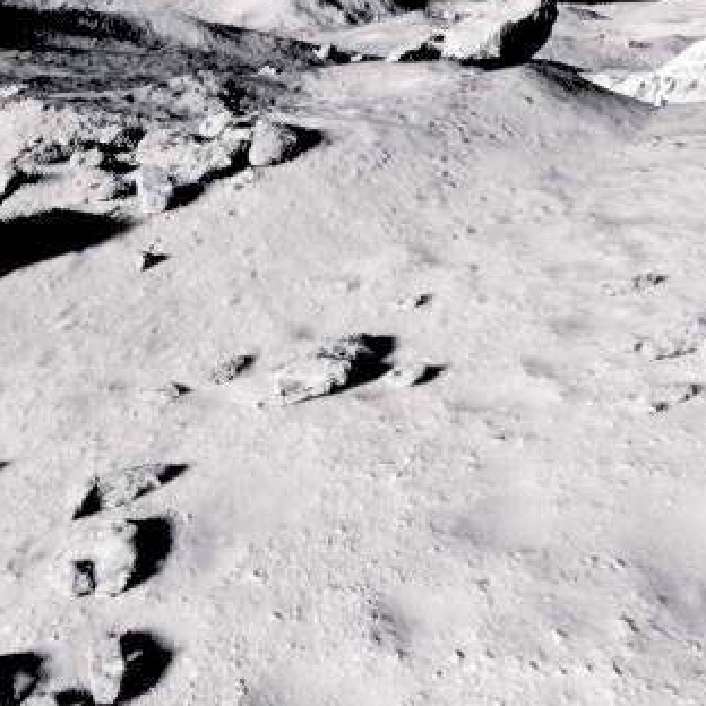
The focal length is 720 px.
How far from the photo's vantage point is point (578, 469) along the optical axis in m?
6.50

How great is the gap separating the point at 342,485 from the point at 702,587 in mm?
3507

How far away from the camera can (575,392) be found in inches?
305

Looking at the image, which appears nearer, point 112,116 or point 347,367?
point 347,367

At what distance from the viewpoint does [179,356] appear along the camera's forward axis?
11.6m

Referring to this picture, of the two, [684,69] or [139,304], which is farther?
[684,69]

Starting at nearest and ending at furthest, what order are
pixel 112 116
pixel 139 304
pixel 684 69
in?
pixel 139 304
pixel 684 69
pixel 112 116

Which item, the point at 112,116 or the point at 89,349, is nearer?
the point at 89,349

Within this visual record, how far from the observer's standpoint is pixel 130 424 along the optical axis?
383 inches

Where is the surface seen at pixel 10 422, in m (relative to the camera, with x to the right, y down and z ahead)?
(-4.97, 1.04, 10.49)

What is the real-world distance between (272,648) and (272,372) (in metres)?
4.63

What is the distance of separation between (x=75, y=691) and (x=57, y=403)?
6014 mm

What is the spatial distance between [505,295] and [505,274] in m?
0.85

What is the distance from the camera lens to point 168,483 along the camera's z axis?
809 centimetres

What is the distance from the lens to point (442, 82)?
2621 cm

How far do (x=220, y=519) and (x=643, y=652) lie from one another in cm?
422

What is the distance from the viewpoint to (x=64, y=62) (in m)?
80.3

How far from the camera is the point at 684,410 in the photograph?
691 cm

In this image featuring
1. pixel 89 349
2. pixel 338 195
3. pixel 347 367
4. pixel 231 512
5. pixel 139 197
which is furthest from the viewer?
pixel 139 197

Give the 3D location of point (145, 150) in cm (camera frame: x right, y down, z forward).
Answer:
(-557, -534, 2039)

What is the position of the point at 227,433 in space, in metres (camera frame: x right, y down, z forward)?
(-1.55, 1.02, 8.87)

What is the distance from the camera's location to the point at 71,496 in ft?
26.4

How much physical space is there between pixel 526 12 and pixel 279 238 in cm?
1707
